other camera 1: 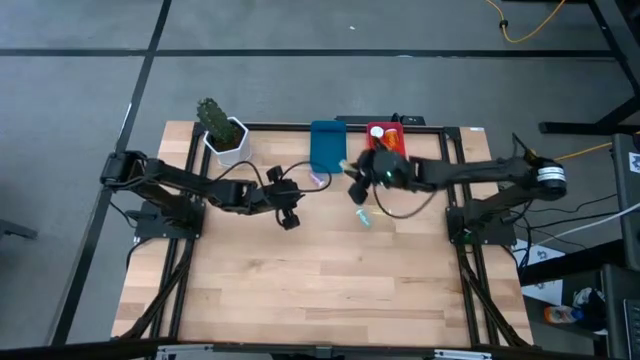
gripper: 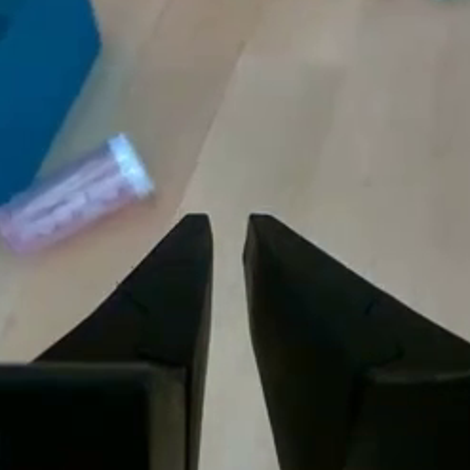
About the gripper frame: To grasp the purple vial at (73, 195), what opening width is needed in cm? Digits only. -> 2.5
